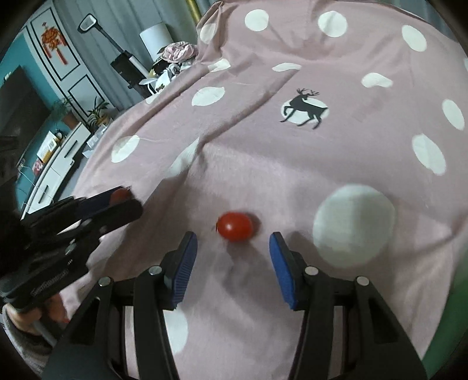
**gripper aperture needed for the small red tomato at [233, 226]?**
roughly 30 millimetres

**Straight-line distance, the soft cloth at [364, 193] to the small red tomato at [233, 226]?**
roughly 108 millimetres

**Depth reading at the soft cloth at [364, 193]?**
roughly 112 millimetres

